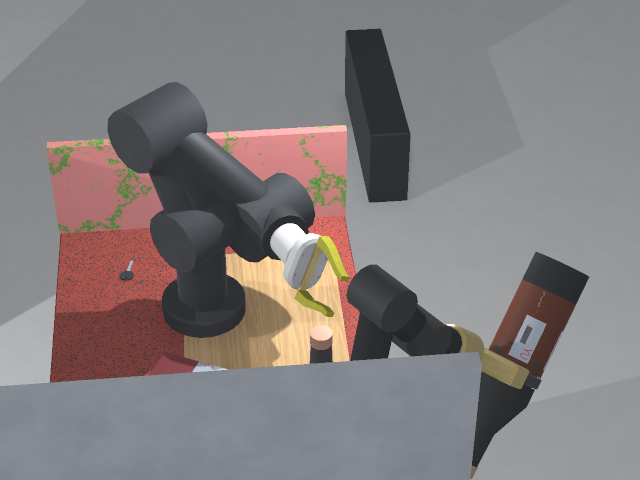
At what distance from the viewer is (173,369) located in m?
2.139

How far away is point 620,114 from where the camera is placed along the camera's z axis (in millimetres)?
4312

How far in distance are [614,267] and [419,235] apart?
1.783 ft

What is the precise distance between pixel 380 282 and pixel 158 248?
2.543 feet

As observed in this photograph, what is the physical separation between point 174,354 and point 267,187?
0.999 feet

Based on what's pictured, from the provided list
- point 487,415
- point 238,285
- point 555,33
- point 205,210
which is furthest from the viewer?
point 555,33

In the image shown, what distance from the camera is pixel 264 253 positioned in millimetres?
2142

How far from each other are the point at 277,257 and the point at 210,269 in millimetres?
114

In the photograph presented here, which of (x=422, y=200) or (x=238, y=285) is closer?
(x=238, y=285)

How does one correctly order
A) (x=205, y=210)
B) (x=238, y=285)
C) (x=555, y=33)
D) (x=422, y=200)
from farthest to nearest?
(x=555, y=33), (x=422, y=200), (x=238, y=285), (x=205, y=210)

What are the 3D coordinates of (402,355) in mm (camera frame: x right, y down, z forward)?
(209, 292, 3443)

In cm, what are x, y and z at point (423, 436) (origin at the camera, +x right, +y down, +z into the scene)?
(10.7, 20.3, 140.3)

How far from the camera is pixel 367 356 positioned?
1.507m

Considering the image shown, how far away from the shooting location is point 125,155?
2.110 meters

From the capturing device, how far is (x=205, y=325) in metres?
2.211

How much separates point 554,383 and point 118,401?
2.190 meters

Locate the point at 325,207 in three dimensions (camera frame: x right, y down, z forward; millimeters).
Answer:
(10, -61, 2556)

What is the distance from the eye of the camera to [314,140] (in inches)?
96.81

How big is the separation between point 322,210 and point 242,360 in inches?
18.28

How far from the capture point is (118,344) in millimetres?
2222

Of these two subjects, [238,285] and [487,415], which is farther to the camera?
[238,285]

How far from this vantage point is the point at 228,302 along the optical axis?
2248 millimetres
